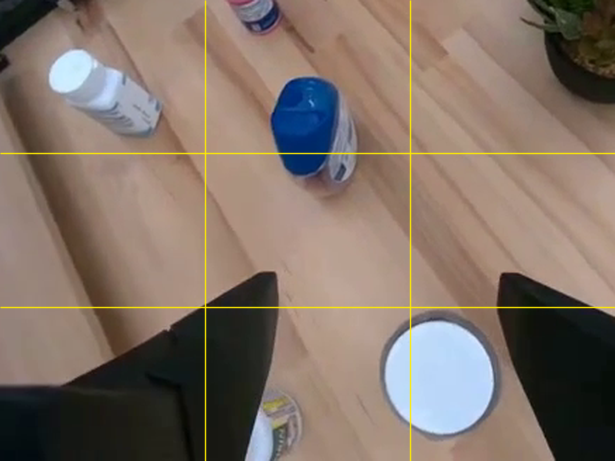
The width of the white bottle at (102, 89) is 1.8 in.
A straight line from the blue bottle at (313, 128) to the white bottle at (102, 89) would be 7.9 in long.
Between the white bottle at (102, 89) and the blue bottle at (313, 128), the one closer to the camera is the blue bottle.
